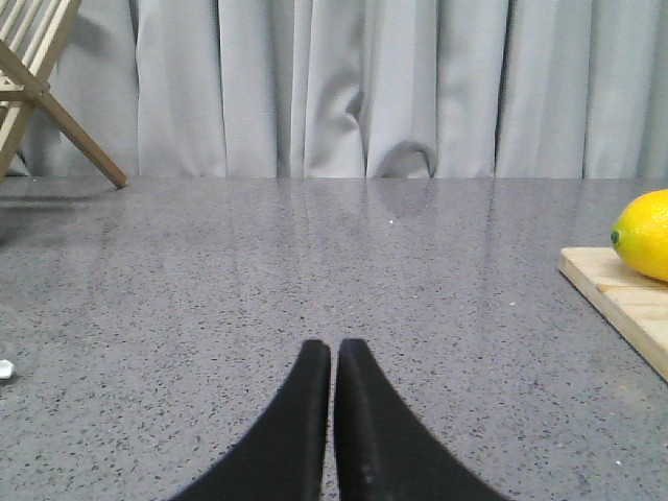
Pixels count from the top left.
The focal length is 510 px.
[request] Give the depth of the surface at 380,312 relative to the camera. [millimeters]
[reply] 355 millimeters.
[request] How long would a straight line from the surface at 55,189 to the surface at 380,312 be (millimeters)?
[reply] 532 millimeters.
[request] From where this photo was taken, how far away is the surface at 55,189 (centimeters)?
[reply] 68.8 centimeters.
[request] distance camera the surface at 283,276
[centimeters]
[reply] 41.6 centimeters.
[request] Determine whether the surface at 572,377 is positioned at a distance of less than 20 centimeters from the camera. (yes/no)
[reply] No.
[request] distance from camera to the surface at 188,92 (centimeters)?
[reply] 70.6 centimeters.
